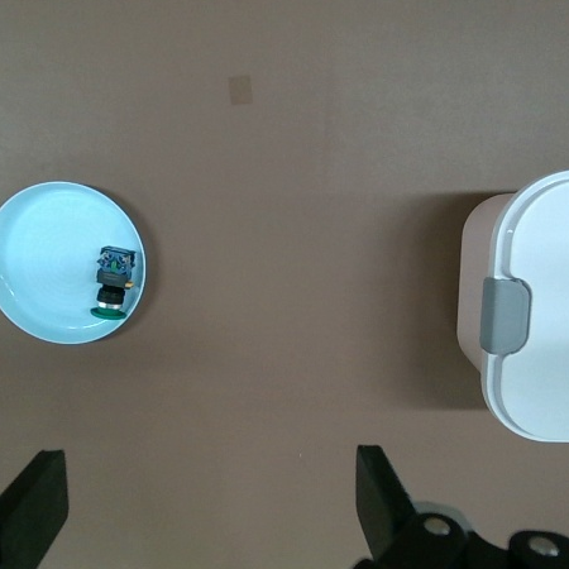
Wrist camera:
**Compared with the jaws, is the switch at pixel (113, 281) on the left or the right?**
Hmm, left.

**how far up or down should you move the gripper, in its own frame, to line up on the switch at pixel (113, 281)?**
0.7in up in the tool frame.

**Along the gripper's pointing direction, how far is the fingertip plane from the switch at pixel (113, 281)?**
Looks like 14.7in.

